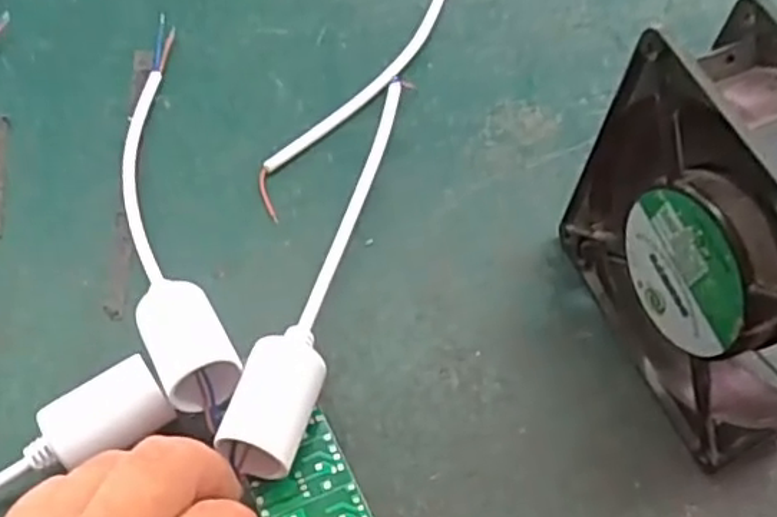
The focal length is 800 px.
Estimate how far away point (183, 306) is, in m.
0.320
